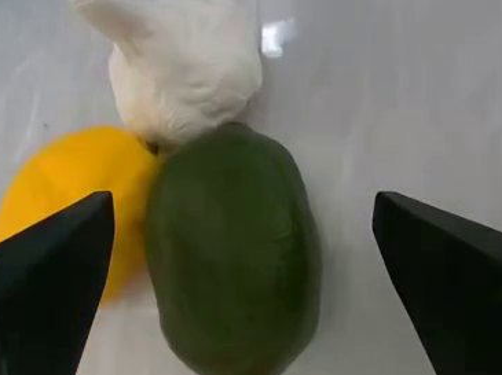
Q: Suppose the picture is drawn on a screen starting at its bottom row. Which shows up first, the garlic bulb at (x=179, y=63) or the olive-green fruit at (x=233, y=250)?
(1) the garlic bulb (2) the olive-green fruit
A: 2
Q: If the robot collected items in top-down order as shown in the photo, which of the garlic bulb at (x=179, y=63) or the olive-green fruit at (x=233, y=250) would be collected later?
(1) the garlic bulb (2) the olive-green fruit
A: 2
